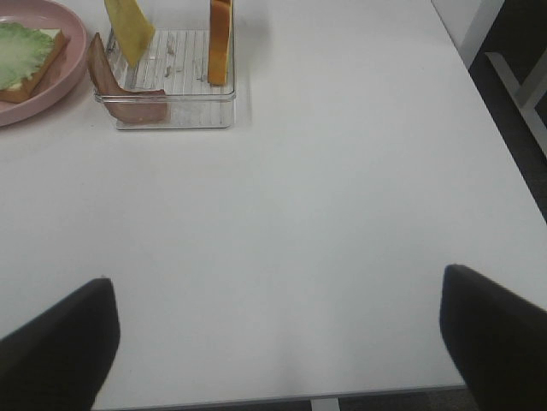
Please determine whether pixel (395,68) is closer to the camera than pixel (69,382).
Options: No | Yes
No
Please tell me whether pixel (123,288) or pixel (493,157) is farther from the camera.
Options: pixel (493,157) | pixel (123,288)
pixel (493,157)
How far off is pixel (260,318) from whoever took this picture?
Options: 21.8 inches | 13.2 inches
13.2 inches
Distance from camera to pixel (508,17) minus distance to pixel (16,127): what is it?
Options: 119.1 inches | 60.4 inches
60.4 inches
